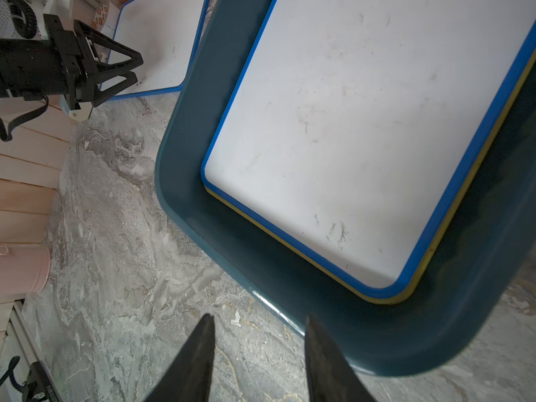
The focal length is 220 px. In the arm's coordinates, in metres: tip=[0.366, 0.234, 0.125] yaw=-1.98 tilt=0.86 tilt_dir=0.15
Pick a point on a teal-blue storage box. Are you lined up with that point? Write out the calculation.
Teal-blue storage box: pixel (181, 156)
Going straight down, the gripper lands at: (262, 326)
Gap right in the picture: about -0.130 m
Gap up in the picture: about 0.119 m
Picture right, in the arm's axes = (cos(yaw), sin(yaw)) = (cos(-1.98), sin(-1.98)) = (-0.398, -0.917)
Picture up, in the arm's axes = (-sin(yaw), cos(yaw)) = (0.917, -0.398)
Move = gap right * picture right + gap up * picture up = -0.130 * (-0.398, -0.917) + 0.119 * (0.917, -0.398) = (0.161, 0.072) m
Goal = tip + move = (0.366, 0.234) + (0.161, 0.072) = (0.527, 0.306) m
Distance to move = sqrt(0.161^2 + 0.072^2) = 0.176 m
Lined up (within 0.02 m)? 0.176 >= 0.02, so no
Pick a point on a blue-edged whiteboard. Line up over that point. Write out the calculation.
Blue-edged whiteboard: pixel (370, 138)
Going straight down, the gripper lands at: (262, 326)
Gap right in the picture: about 0.042 m
Gap up in the picture: about 0.106 m
Picture right, in the arm's axes = (cos(yaw), sin(yaw)) = (cos(-1.98), sin(-1.98)) = (-0.398, -0.917)
Picture up, in the arm's axes = (-sin(yaw), cos(yaw)) = (0.917, -0.398)
Move = gap right * picture right + gap up * picture up = 0.042 * (-0.398, -0.917) + 0.106 * (0.917, -0.398) = (0.080, -0.081) m
Goal = tip + move = (0.366, 0.234) + (0.080, -0.081) = (0.446, 0.153) m
Distance to move = sqrt(0.080^2 + (-0.081)^2) = 0.114 m
Lined up before moving (within 0.02 m)? 0.114 >= 0.02, so no
